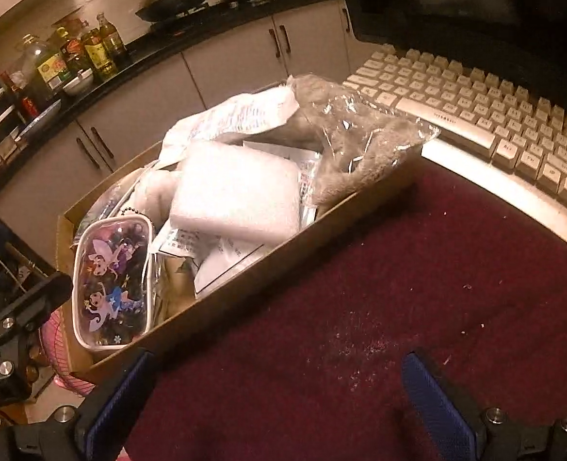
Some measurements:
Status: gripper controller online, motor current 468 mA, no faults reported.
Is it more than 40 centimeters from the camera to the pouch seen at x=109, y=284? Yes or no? No
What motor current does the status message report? The reported motor current is 468 mA.
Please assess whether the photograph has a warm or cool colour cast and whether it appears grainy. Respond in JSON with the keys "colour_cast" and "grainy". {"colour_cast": "warm", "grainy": true}
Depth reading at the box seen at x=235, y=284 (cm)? 17.1
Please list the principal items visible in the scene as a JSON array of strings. ["open cardboard box", "white wrapped block", "clear plastic bag", "plastic container with fairy figures", "keyboard", "dark red cloth", "bottles", "kitchen cabinets", "gripper fingers"]
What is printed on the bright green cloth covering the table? The cloth is dark red, not green.
